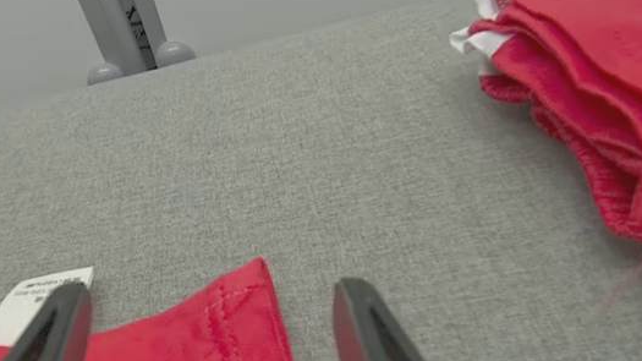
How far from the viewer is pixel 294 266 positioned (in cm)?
18.6

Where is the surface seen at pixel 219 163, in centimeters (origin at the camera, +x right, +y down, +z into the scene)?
(-4.0, -0.7, 23.4)

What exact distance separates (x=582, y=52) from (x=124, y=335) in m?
0.152

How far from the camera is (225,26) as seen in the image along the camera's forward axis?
614 millimetres

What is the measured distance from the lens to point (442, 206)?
0.200 meters

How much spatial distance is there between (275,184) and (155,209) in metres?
0.045

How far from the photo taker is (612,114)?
17.8cm

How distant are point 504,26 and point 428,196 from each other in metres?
0.061

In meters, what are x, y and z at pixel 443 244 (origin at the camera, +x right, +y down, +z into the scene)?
(0.035, 0.019, 0.187)

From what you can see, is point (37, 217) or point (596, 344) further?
point (37, 217)

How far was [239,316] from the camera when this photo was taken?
6.40 inches

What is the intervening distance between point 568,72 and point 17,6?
52.3 cm

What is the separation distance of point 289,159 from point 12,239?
11.0cm

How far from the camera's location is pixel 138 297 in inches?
7.14

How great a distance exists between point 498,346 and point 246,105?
0.156m

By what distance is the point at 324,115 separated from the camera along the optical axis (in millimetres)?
252

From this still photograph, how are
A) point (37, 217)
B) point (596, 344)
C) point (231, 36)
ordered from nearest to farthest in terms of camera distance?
1. point (596, 344)
2. point (37, 217)
3. point (231, 36)

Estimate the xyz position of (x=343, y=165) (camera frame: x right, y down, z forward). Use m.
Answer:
(0.007, -0.005, 0.222)

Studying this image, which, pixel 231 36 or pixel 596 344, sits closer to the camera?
pixel 596 344

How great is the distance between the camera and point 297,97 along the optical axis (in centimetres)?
26.9

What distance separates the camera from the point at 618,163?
6.85 inches

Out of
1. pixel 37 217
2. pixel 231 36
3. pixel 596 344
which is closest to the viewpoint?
pixel 596 344
